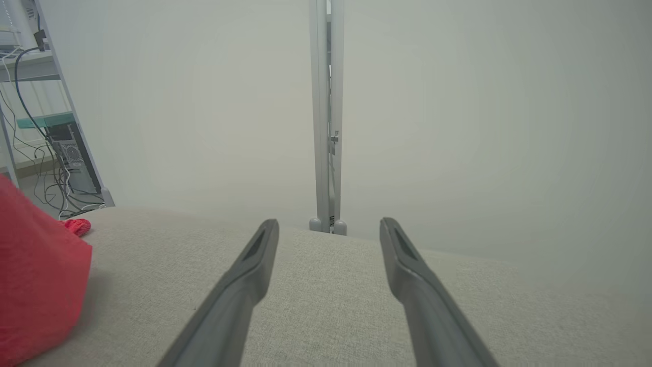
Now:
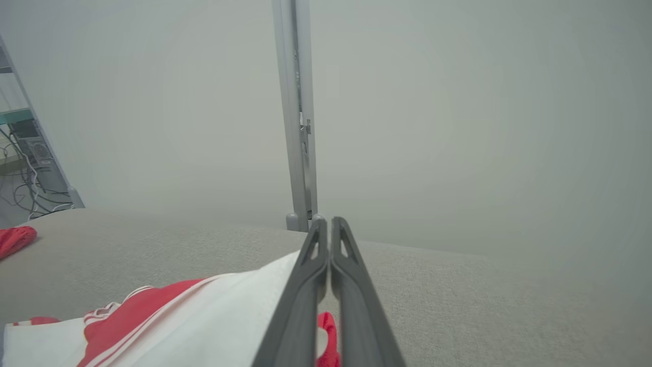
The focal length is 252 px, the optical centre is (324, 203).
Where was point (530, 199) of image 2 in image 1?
[547, 210]
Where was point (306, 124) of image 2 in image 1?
[335, 136]
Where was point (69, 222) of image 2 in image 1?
[117, 217]
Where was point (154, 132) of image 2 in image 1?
[190, 138]
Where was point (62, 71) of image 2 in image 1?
[106, 79]
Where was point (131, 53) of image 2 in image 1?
[174, 66]
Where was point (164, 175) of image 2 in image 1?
[196, 179]
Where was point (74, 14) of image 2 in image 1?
[123, 28]
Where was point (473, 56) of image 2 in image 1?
[495, 75]
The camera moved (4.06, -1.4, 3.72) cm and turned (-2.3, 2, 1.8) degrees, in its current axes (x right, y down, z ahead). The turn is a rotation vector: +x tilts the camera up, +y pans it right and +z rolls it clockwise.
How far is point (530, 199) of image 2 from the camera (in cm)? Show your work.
Match in image 1: (547, 210)
Lens distortion: small
Without the rotation = (547, 210) rotated by (2.3, -2, -1.8) degrees = (532, 193)
Disparity in y = 193 - 199 = -6 px, too small to triangulate
Depth ≈ 53.3 cm
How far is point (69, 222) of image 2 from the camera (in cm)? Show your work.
Match in image 1: (117, 217)
Lens distortion: too large to triangulate
Depth ≈ 47.7 cm
